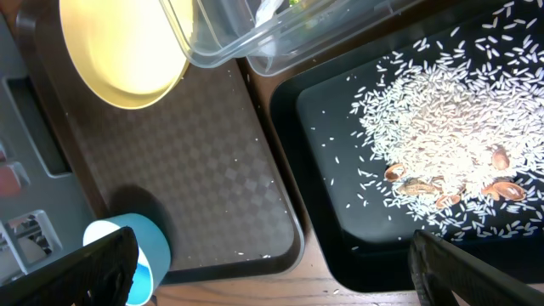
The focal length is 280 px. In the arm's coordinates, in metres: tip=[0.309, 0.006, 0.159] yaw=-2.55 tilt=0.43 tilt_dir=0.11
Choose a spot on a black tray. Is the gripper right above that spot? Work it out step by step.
Black tray: at (312, 98)
Where the gripper would land: (340, 151)
Offset right in the image ≈ -0.027 m
Offset up in the image ≈ 0.046 m
Image right, in the arm's axes = (cos(yaw), sin(yaw)) = (cos(-2.55), sin(-2.55)) = (-0.830, -0.558)
Image up, in the arm's axes = (-sin(yaw), cos(yaw)) = (0.558, -0.830)
Move = offset right * image right + offset up * image up = -0.027 * (-0.830, -0.558) + 0.046 * (0.558, -0.830) = (0.048, -0.023) m
Goal = tip + move = (0.309, 0.006) + (0.048, -0.023) = (0.357, -0.017) m
Distance to move = sqrt(0.048^2 + (-0.023)^2) = 0.053 m
Lined up (within 0.02 m)? 0.053 >= 0.02, so no
